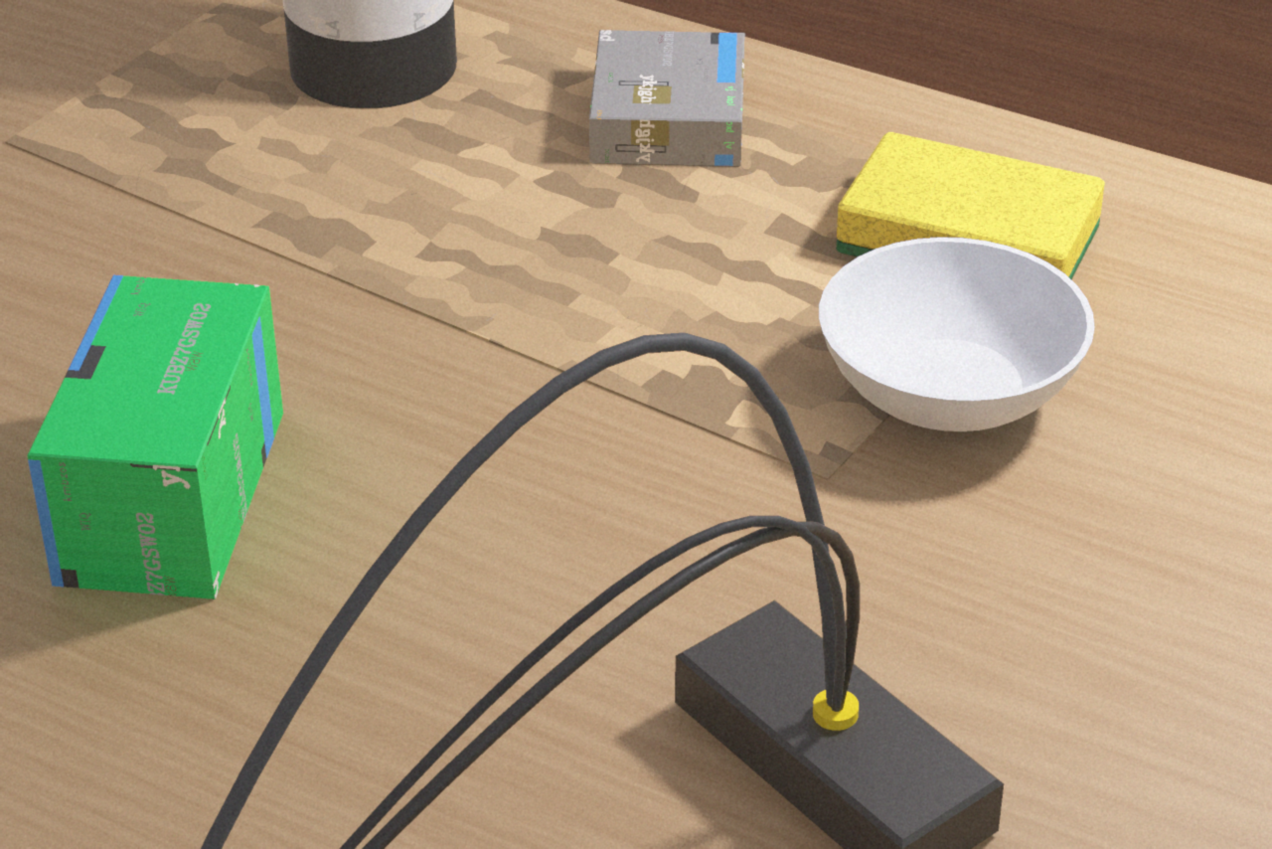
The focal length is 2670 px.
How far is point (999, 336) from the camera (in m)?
1.204
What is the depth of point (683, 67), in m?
1.352
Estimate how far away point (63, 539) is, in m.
1.073
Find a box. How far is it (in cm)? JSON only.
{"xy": [667, 98], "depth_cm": 132.8}
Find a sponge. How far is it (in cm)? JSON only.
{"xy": [968, 202], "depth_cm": 125.5}
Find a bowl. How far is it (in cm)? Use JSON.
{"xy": [955, 331], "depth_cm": 121.0}
